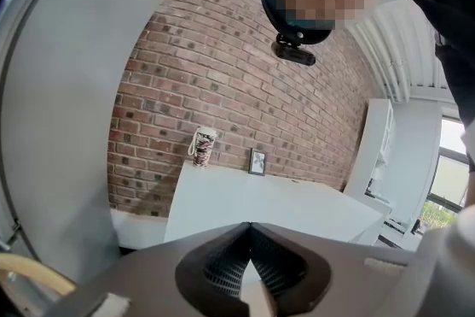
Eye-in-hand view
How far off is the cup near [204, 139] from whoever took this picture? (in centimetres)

52.5cm

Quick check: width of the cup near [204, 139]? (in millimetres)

94mm

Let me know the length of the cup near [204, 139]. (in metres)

0.173m

